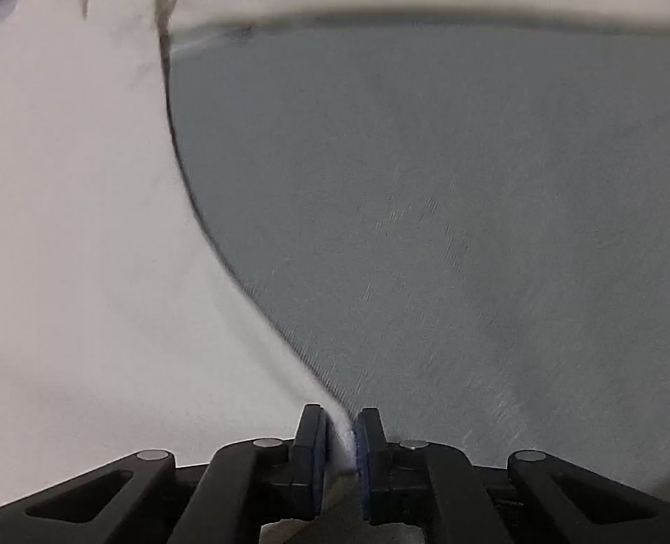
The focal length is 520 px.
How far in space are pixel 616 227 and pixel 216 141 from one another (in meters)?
0.20

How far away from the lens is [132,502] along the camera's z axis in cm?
7.0

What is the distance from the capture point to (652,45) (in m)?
0.28

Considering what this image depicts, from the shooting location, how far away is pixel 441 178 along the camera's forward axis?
0.24 metres

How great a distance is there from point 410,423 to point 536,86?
0.20 m

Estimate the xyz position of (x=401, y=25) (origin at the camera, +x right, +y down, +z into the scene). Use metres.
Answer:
(0.041, -0.156, 0.306)

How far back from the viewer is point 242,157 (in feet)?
0.86

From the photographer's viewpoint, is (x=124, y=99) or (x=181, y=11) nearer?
(x=124, y=99)

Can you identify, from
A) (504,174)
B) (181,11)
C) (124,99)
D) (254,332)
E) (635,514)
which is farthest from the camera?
(181,11)

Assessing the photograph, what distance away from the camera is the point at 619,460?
16.6 centimetres

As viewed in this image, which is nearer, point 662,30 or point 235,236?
point 235,236

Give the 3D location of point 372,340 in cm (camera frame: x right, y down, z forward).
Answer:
(1.4, 2.6, 20.3)

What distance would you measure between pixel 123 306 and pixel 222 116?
12.0cm

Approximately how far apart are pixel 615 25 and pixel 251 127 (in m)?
0.25

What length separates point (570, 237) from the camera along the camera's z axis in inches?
8.50

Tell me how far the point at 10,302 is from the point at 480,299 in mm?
226

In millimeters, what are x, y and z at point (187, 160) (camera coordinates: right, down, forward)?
(-77, -59, 266)

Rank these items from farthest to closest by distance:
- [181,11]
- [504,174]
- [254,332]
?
[181,11]
[504,174]
[254,332]

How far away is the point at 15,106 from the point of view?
1.067 feet

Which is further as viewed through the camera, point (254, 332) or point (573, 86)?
point (573, 86)

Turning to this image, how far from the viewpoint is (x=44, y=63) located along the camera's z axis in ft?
1.15

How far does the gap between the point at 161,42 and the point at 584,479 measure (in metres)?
0.36

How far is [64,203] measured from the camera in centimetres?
26.3
